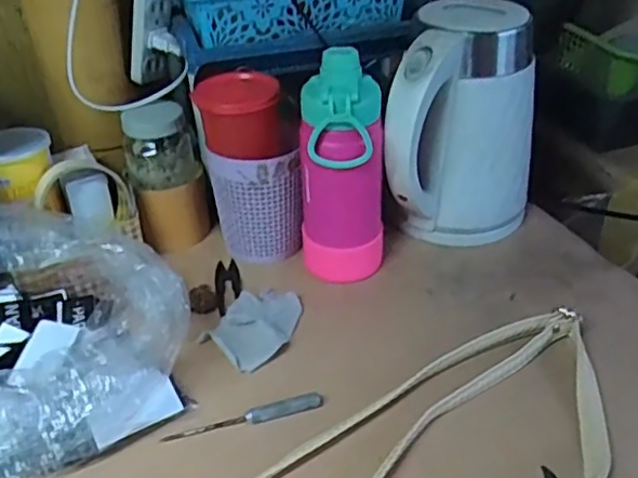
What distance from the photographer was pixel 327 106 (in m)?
0.524

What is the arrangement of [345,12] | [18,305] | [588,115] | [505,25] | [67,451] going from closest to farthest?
[67,451]
[18,305]
[505,25]
[345,12]
[588,115]

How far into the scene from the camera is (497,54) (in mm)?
599

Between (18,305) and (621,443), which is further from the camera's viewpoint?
(18,305)

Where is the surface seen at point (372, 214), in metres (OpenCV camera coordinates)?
(0.050, -0.023, 0.607)

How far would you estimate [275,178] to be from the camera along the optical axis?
1.953 feet

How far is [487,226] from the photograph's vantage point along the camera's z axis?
66.2cm

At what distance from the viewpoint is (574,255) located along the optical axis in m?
0.643

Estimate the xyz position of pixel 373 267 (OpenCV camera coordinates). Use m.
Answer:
(0.053, 0.028, 0.636)

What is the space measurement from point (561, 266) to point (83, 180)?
1.535 feet

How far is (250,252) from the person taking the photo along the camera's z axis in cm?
64.5

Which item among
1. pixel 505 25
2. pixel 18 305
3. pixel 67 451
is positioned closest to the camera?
pixel 67 451

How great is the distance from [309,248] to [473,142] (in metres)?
0.183

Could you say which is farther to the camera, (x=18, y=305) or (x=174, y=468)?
(x=18, y=305)

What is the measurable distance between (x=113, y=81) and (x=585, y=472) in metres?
0.554

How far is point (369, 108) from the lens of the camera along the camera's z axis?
53.8 cm

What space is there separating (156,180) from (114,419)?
0.824ft

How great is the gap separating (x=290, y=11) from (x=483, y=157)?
0.778 ft

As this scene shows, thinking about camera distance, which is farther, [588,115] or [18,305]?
[588,115]

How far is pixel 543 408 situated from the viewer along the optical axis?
1.652 feet

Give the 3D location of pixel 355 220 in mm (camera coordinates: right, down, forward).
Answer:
(33, -17, 605)

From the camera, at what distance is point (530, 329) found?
0.544m

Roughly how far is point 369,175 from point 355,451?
235 mm
